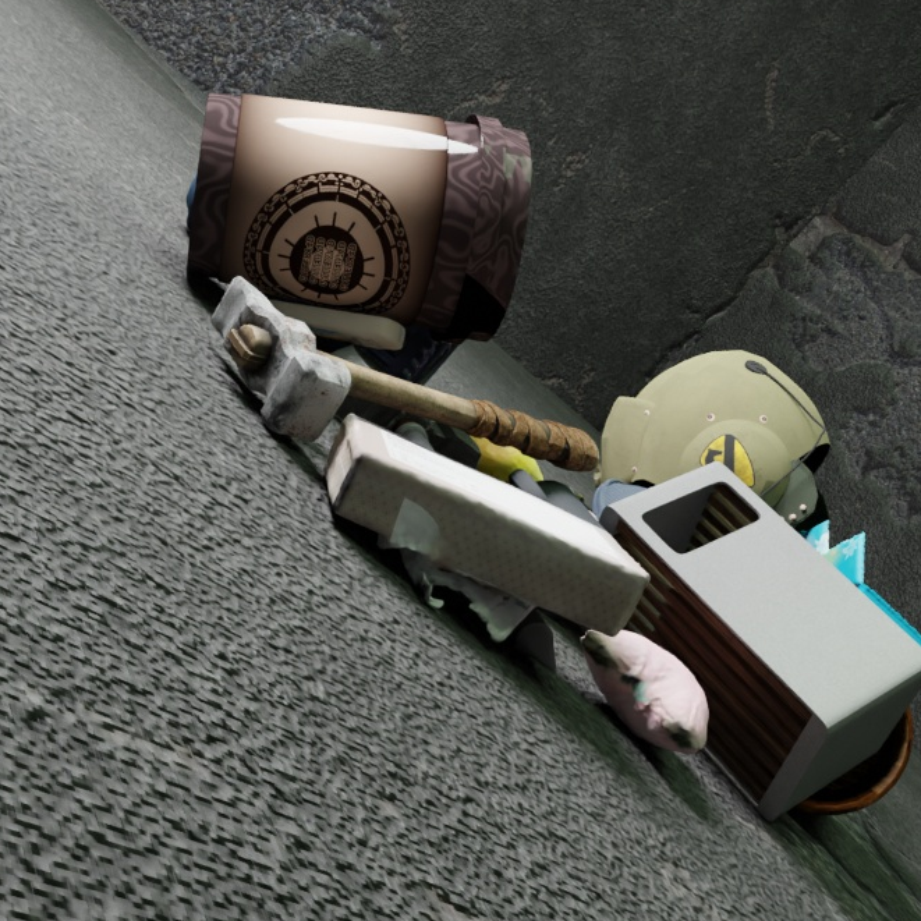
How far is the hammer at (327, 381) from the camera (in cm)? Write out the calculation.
Edge pixels: (217, 305), (588, 471)
Actual size across the view ≈ 27.2 cm
Size in pixels = √((588 − 217)² + (471 − 305)²) = 406 px
Focal length ≈ 1280 px
Depth = focal length × actual size ÷ size in pixels = 1280 × 27.2 ÷ 406 = 85.8 cm
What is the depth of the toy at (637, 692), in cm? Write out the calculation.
Edge pixels: (586, 631), (703, 748)
Actual size across the view ≈ 10.5 cm
Size in pixels = √((703 − 586)² + (748 − 631)²) = 165 px
Depth = focal length × actual size ÷ size in pixels = 1280 × 10.5 ÷ 165 = 81.5 cm
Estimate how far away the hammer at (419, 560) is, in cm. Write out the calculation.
Edge pixels: (351, 397), (552, 670)
Actual size across the view ≈ 22.6 cm
Size in pixels = √((552 − 351)² + (670 − 397)²) = 339 px
Depth = focal length × actual size ÷ size in pixels = 1280 × 22.6 ÷ 339 = 85.3 cm
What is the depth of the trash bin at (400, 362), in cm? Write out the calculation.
Edge pixels: (188, 211), (439, 369)
Actual size across the view ≈ 25.5 cm
Size in pixels = √((439 − 188)² + (369 − 211)²) = 297 px
Depth = focal length × actual size ÷ size in pixels = 1280 × 25.5 ÷ 297 = 109.9 cm
